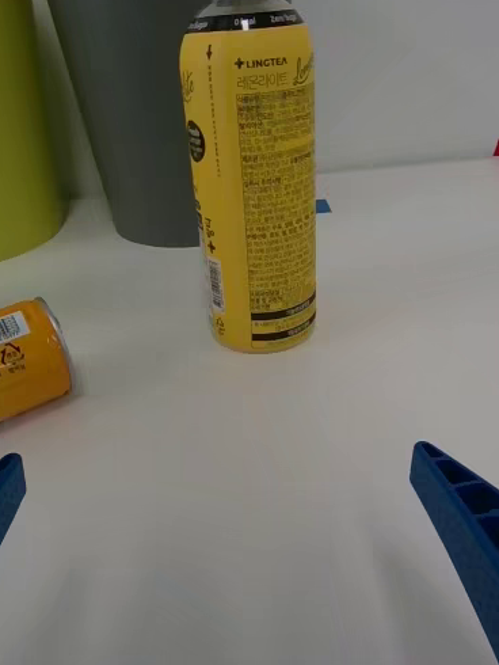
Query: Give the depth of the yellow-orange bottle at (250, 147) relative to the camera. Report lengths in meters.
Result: 0.234
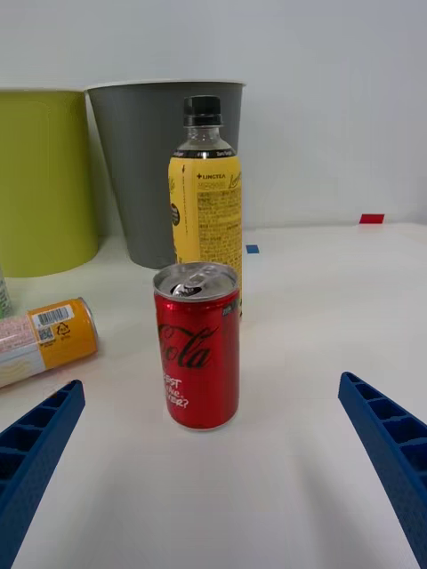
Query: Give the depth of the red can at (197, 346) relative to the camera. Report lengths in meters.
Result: 0.201
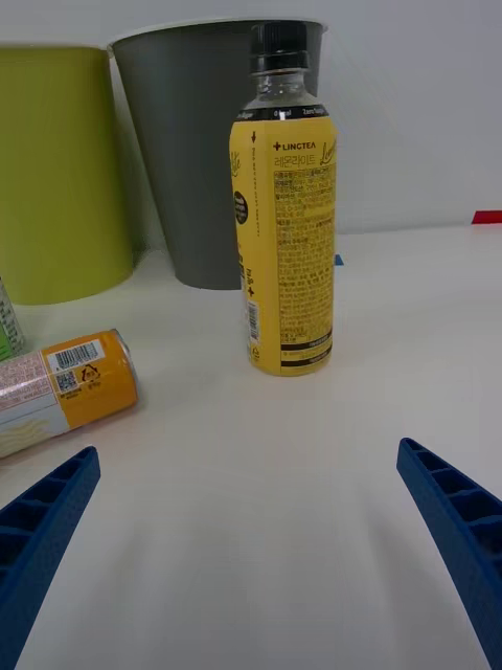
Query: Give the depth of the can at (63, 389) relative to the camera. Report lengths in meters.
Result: 0.231
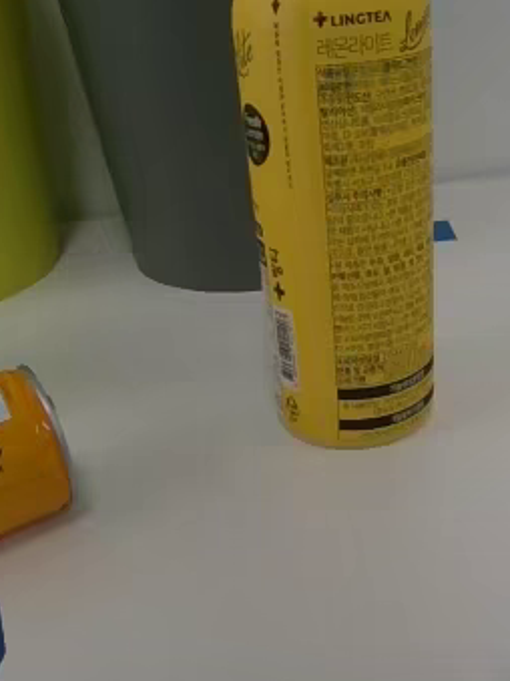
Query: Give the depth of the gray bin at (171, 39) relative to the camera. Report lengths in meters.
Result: 0.377
